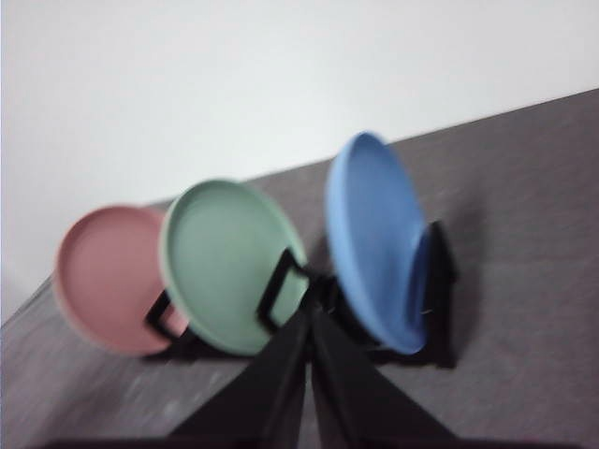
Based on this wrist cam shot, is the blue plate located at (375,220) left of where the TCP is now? no
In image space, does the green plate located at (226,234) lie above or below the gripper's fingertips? above
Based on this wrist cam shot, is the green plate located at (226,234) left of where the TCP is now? yes
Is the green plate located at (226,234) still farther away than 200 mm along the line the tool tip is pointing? yes
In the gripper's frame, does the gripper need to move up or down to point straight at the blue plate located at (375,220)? down
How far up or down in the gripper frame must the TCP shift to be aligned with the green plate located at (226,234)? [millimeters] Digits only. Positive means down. 114
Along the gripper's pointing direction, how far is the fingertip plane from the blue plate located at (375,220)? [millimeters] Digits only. 277
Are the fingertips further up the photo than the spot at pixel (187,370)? yes
